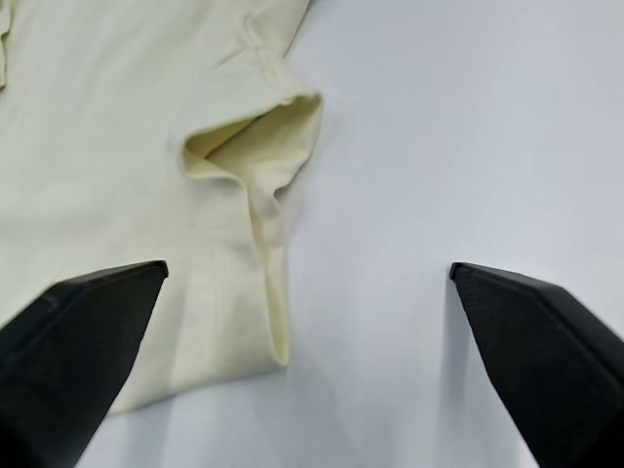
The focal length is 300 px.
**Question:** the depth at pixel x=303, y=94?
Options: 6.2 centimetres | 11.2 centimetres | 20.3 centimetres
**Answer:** 11.2 centimetres

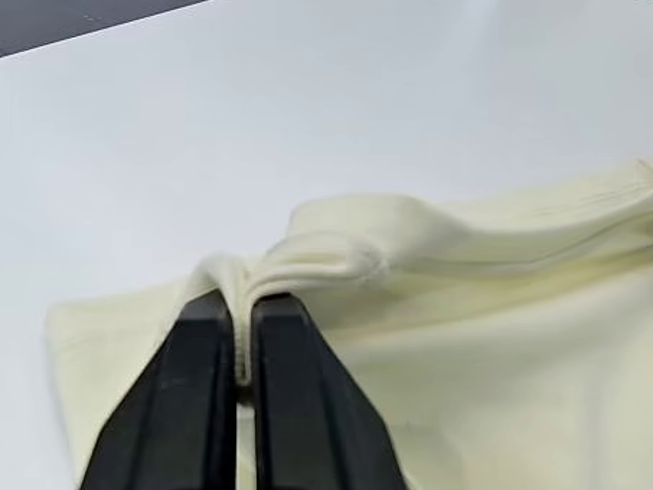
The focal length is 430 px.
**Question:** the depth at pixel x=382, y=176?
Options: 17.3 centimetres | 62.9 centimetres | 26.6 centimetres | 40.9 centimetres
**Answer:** 26.6 centimetres

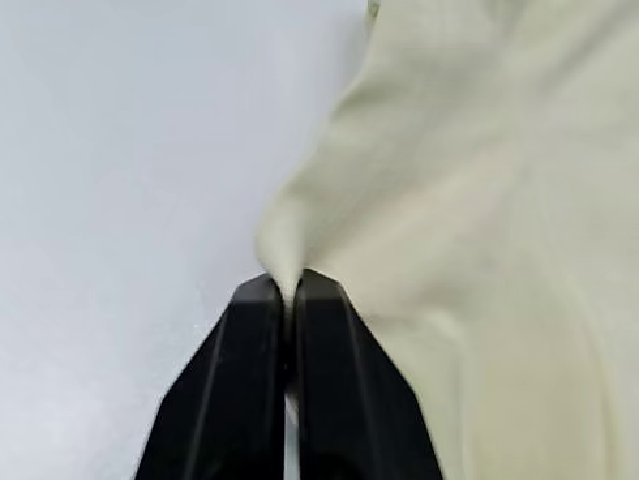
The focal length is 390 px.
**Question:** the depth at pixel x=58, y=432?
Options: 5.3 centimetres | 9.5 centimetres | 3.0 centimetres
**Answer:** 9.5 centimetres

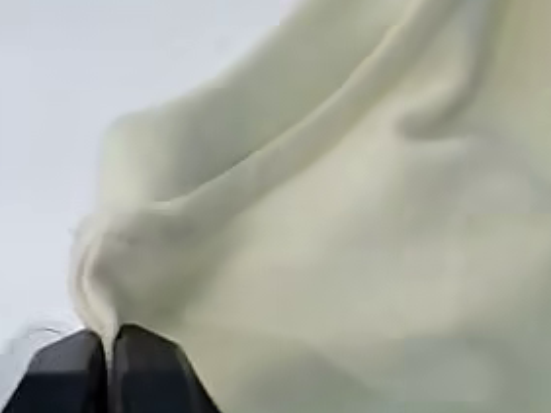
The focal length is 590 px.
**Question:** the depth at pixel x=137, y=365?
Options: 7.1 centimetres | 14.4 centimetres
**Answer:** 7.1 centimetres

